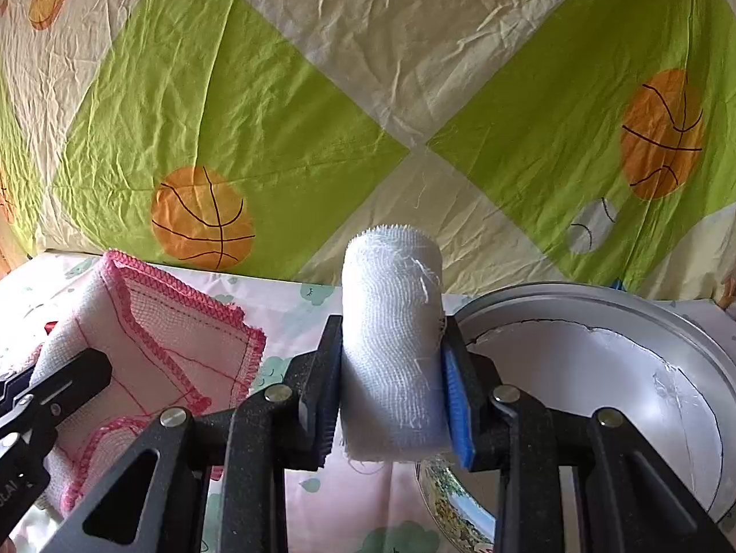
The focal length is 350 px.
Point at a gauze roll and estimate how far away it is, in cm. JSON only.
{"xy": [392, 411], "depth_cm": 8.6}
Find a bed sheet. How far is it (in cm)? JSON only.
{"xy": [348, 509], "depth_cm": 16.7}
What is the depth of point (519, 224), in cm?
37.6
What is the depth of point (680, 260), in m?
0.36
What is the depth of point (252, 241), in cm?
39.3
